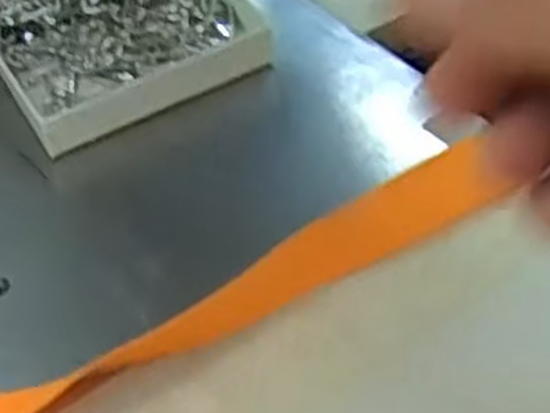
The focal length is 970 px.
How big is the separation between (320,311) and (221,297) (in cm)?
3.7

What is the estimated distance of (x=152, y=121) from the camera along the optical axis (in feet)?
1.466

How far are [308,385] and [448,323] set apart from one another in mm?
54

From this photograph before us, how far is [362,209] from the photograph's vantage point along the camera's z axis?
0.361 meters

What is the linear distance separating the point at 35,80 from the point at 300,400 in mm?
226

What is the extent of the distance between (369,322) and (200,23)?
20.1 cm

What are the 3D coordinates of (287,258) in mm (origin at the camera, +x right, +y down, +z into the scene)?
(5, 20, 363)

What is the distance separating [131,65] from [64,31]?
0.048 meters

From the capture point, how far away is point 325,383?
13.51 inches

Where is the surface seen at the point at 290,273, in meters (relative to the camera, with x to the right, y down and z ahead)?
(0.006, 0.025, 0.363)

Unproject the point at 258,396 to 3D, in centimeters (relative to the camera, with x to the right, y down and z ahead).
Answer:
(-0.6, 6.8, 34.4)

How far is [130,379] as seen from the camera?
0.352 metres

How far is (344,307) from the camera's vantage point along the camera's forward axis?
14.10 inches

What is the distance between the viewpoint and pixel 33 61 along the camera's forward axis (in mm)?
479

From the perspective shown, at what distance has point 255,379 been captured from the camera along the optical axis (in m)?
0.347

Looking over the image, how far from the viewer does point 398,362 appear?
13.49 inches

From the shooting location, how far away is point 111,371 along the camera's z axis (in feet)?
1.143

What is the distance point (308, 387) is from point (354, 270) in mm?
49
